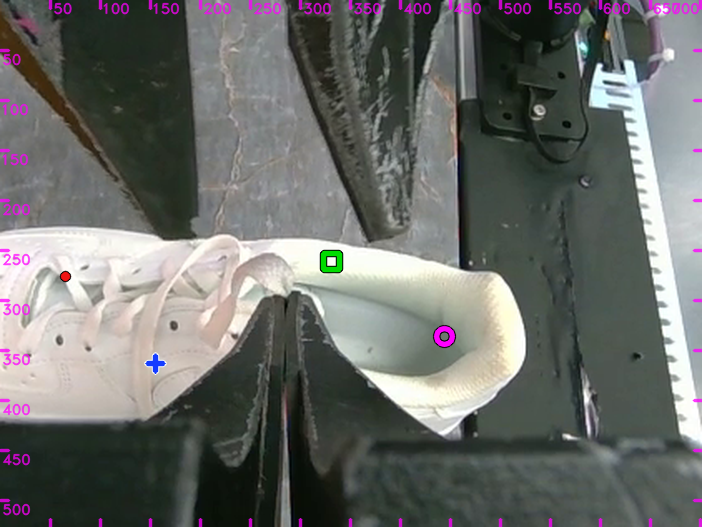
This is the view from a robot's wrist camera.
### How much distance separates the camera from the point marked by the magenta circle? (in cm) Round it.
Roughly 29 cm.

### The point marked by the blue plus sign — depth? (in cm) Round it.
Roughly 25 cm.

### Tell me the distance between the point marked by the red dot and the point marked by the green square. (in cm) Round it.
Roughly 11 cm.

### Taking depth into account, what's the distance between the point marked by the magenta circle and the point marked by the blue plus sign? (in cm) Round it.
Roughly 12 cm.

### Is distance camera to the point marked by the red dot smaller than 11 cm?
Nope.

